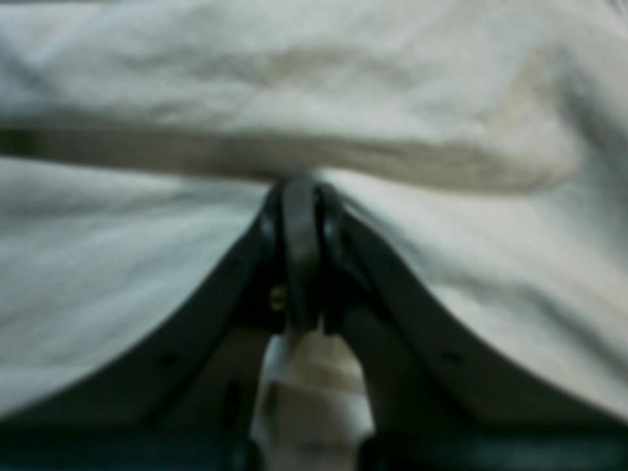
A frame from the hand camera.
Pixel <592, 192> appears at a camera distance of 119 mm.
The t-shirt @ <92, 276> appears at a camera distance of 112 mm.
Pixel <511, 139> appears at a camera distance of 115 mm.
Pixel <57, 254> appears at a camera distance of 112 mm.
